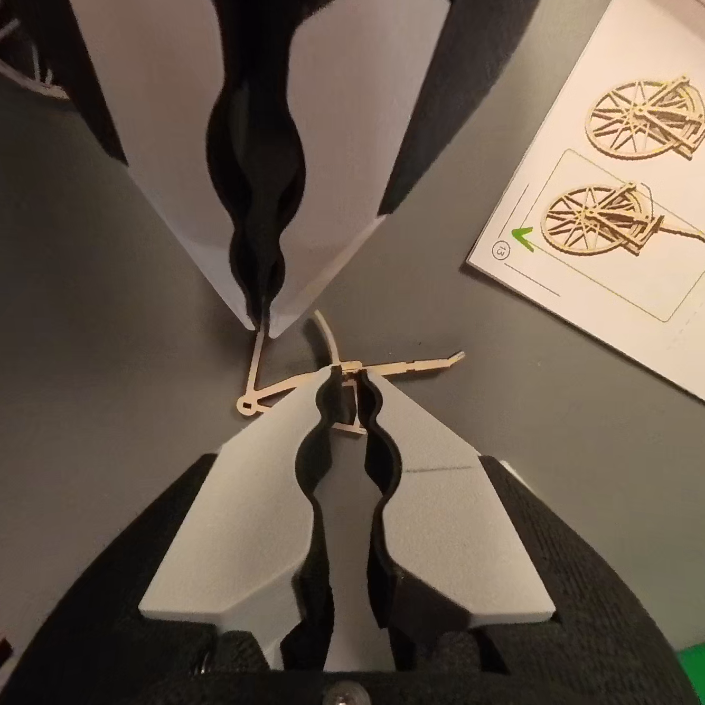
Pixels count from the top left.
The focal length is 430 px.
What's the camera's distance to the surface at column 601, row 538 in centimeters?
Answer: approximately 17.3 centimeters
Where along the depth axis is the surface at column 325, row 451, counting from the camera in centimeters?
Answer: approximately 10.7 centimeters
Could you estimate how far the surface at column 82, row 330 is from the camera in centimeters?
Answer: approximately 15.7 centimeters
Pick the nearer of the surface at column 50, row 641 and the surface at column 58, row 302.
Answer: the surface at column 50, row 641
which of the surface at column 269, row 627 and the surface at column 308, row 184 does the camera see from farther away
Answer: the surface at column 308, row 184
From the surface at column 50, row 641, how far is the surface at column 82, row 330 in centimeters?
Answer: approximately 12.5 centimeters
